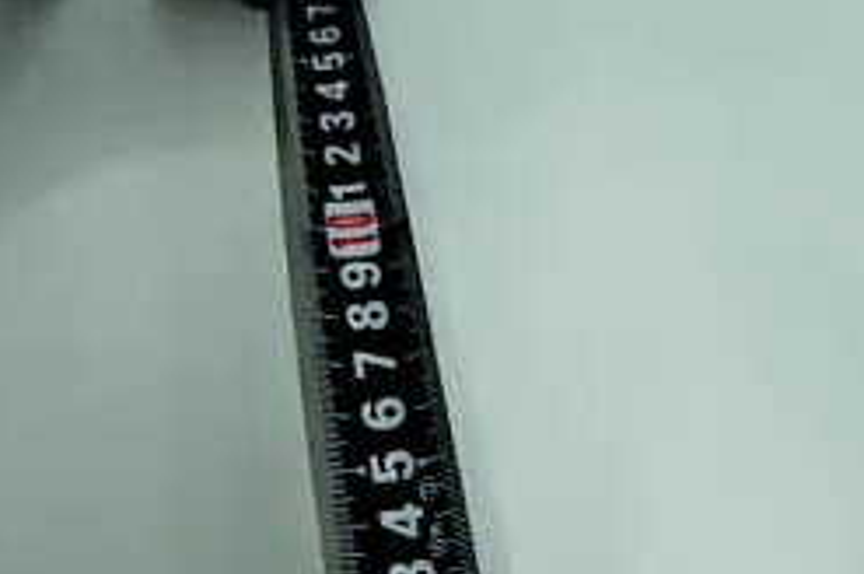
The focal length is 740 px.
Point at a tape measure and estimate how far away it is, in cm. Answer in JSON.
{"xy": [393, 502], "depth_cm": 12.2}
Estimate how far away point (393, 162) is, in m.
0.160
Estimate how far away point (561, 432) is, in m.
0.146
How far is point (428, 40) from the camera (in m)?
0.187
